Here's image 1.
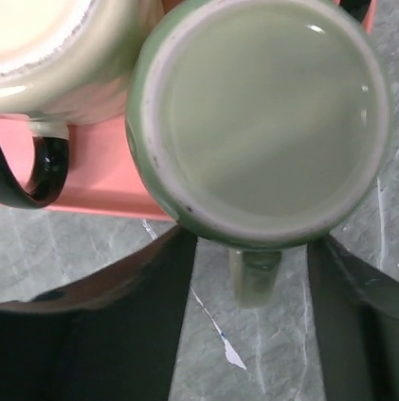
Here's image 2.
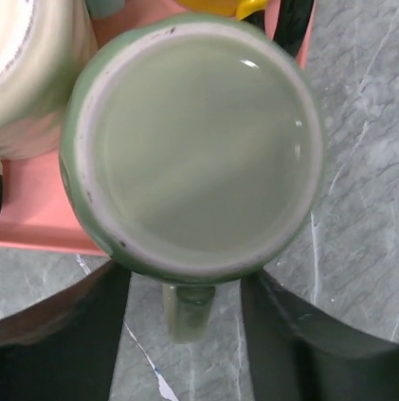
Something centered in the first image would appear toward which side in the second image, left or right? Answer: Left
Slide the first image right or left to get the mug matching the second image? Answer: Left
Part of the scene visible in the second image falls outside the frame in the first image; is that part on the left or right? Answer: Right
